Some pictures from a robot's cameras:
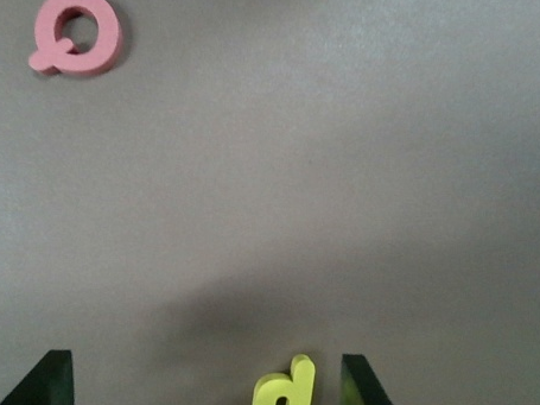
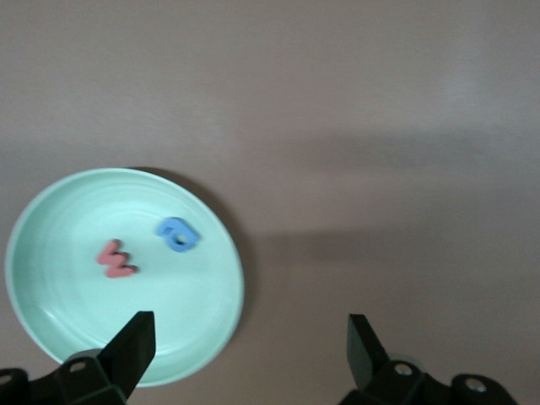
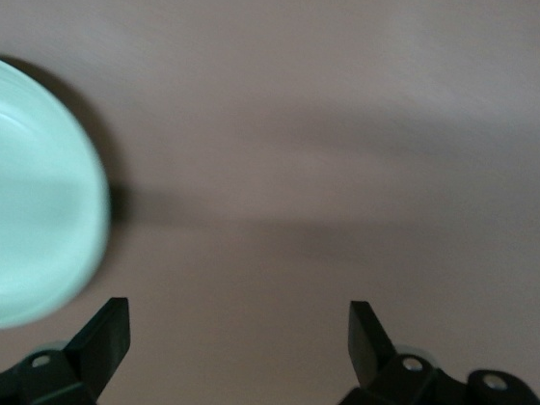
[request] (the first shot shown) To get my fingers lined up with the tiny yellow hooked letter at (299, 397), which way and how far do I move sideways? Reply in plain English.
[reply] The lateral move that lines the hand up with the tiny yellow hooked letter at (299, 397) is 3.6 centimetres to the right.
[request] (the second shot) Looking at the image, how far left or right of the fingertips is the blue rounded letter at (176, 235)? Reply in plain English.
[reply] With respect to the gripper tips, the lateral displacement of the blue rounded letter at (176, 235) is 7.4 centimetres to the left.
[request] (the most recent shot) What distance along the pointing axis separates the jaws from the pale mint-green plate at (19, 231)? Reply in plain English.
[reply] The forward offset of the pale mint-green plate at (19, 231) from the gripper's fingertips along the tool axis is 11.4 centimetres.
